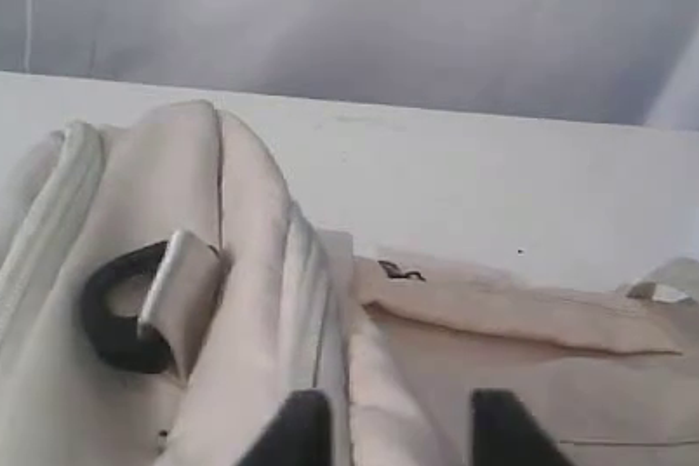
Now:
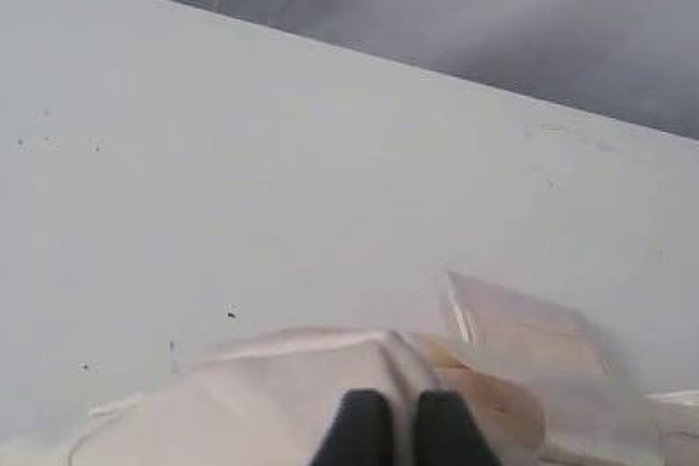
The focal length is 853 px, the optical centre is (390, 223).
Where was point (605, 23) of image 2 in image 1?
[376, 26]
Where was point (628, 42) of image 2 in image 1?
[403, 39]
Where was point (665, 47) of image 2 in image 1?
[437, 38]
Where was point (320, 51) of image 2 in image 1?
[121, 89]
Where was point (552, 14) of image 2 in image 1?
[326, 27]
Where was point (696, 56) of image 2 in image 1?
[468, 41]
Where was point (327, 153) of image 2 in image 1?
hidden
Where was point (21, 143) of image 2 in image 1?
out of view
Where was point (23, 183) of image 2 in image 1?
out of view
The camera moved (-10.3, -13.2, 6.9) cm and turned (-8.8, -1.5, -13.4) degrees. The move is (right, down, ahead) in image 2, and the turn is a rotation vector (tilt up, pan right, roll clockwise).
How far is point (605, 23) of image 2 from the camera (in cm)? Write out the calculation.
Match in image 1: (376, 26)
Lens distortion: small
Corrected for the turn = (376, 26) rotated by (8.8, 1.5, 13.4) degrees = (462, -112)
Shift in x = 462 - 605 = -143 px
Pixels from centre = 462 - 390 = 72 px
Depth = (focal length * move right - pixels from centre * move ahead) / shift = (853 * (-10.3) - 72 * 6.9) / (-143) = (-8785.9 - 496.8) / (-143) = -9282.7 / (-143) = 64.9 cm
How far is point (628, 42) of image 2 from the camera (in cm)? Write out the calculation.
Match in image 1: (403, 39)
Lens distortion: small
Corrected for the turn = (403, 39) rotated by (8.8, 1.5, 13.4) degrees = (486, -92)
Shift in x = 486 - 628 = -142 px
Pixels from centre = 486 - 390 = 96 px
Depth = (focal length * move right - pixels from centre * move ahead) / shift = (853 * (-10.3) - 96 * 6.9) / (-142) = (-8785.9 - 662.4) / (-142) = -9448.3 / (-142) = 66.5 cm
